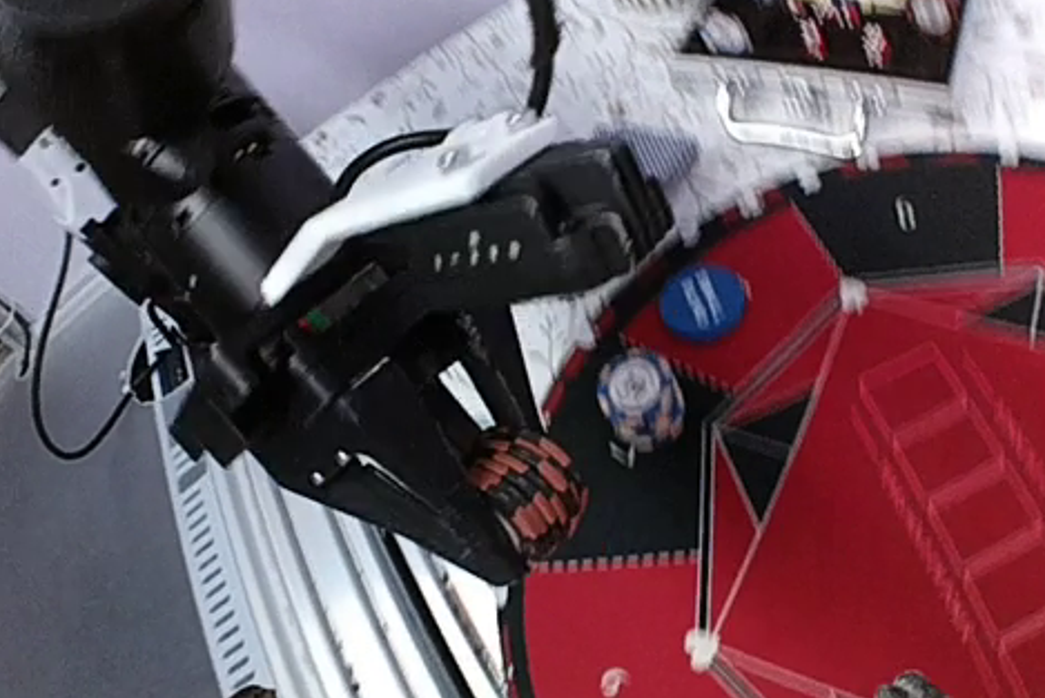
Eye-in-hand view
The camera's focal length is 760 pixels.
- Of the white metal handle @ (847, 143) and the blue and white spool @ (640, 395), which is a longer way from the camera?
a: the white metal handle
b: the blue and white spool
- a
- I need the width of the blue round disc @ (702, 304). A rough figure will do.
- 2 inches
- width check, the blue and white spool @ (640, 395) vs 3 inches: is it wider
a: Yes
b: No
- b
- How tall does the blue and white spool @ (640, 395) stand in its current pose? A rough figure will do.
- 1 inch
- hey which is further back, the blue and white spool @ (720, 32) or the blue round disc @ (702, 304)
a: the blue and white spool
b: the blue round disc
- a
